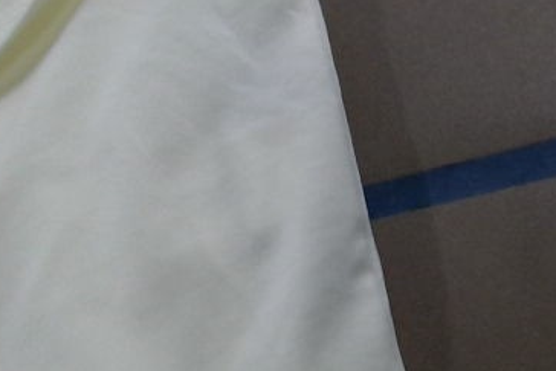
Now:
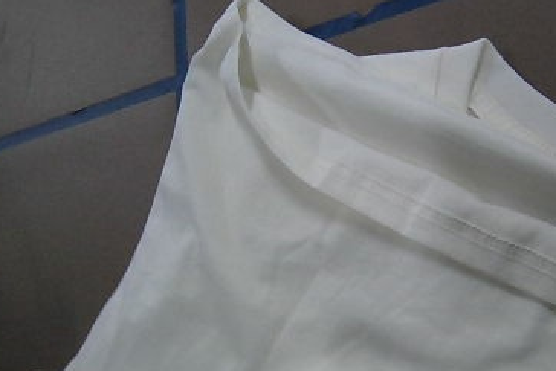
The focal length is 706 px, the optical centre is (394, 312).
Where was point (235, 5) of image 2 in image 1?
out of view
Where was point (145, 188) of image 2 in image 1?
out of view
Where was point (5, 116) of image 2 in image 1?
out of view
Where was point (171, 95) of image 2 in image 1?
out of view
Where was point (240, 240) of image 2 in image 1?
out of view
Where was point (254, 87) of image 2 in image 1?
out of view
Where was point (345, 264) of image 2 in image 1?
out of view
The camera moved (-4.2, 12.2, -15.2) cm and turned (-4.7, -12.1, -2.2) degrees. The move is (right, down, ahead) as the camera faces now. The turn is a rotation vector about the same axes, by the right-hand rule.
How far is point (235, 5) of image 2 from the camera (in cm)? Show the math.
In image 1: out of view, so can't triangulate
Estimated depth: about 41.4 cm
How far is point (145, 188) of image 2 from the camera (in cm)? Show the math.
In image 1: out of view, so can't triangulate
Estimated depth: about 43.4 cm
